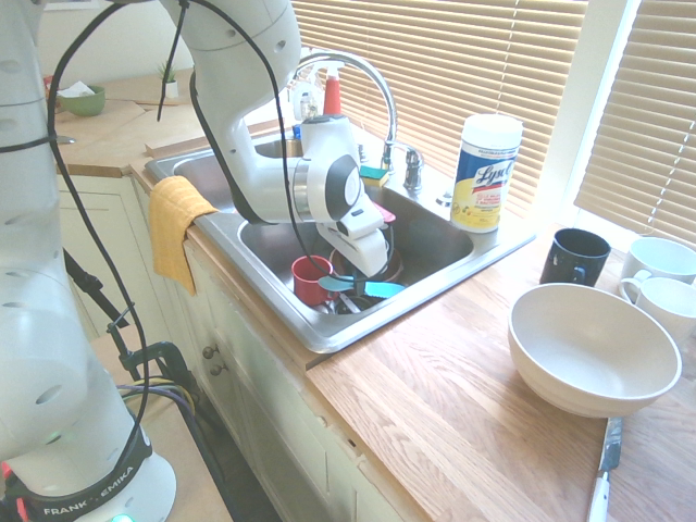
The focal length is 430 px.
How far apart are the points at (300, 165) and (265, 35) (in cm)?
20.9
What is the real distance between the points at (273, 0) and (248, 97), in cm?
9.2
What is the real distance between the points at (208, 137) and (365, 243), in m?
0.28
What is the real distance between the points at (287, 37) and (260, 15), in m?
0.03
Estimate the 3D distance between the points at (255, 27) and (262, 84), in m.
0.05
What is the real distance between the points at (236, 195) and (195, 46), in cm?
23.6
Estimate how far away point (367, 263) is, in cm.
69.4
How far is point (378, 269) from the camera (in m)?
0.71
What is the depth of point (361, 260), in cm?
71.6
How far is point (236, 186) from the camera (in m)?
0.60
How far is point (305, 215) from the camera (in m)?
0.60
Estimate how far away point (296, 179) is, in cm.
58.3
